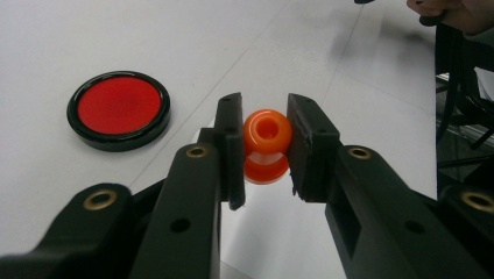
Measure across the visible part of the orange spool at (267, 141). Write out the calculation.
True size ≈ 3.0 cm
Edge pixels: (267, 109), (267, 183)
Size in pixels = 183 - 109 = 74 px
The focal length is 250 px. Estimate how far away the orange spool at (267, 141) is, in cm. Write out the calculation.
Distance = focal length × true size / size in pixels = 250 × 3.0 / 74 = 10.1 cm
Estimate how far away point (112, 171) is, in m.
0.164
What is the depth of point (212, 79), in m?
0.228
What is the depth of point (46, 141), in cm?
16.9
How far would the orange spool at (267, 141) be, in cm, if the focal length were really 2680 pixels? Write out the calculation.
Distance = focal length × true size / size in pixels = 2680 × 3.0 / 74 = 108.6 cm
